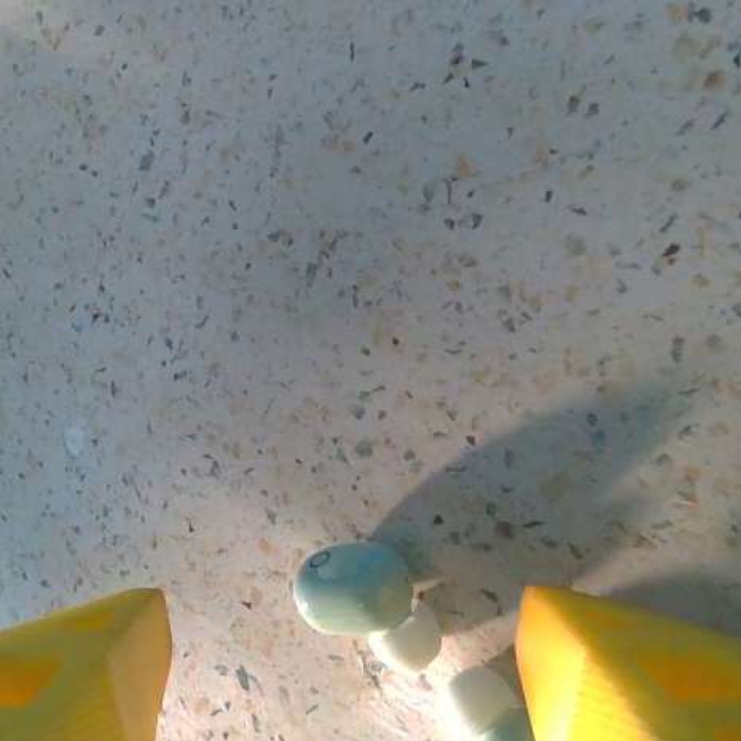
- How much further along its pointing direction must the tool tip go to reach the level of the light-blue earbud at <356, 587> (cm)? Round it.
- ~1 cm
